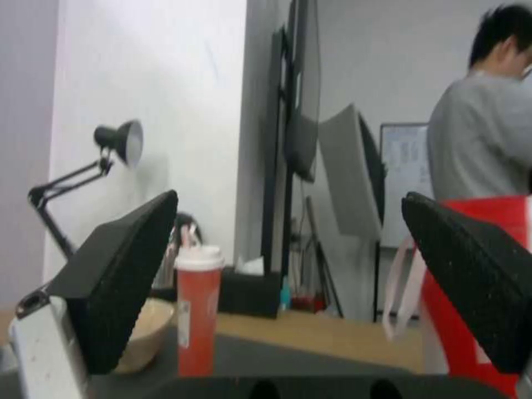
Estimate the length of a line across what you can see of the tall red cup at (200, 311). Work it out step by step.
Real size ≈ 6.7 cm
Edges: (177, 311), (216, 311)
Apparent size = 216 − 177 = 39 px
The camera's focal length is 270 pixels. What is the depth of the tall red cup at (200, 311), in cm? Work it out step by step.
Distance from the camera = focal length × real size / apparent size = 270 × 6.7 / 39 = 46.4 cm
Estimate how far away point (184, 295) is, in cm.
45.9
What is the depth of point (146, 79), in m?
1.06
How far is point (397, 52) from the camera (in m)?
2.83
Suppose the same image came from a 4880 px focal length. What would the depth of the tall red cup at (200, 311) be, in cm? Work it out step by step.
Distance from the camera = focal length × real size / apparent size = 4880 × 6.7 / 39 = 838.4 cm
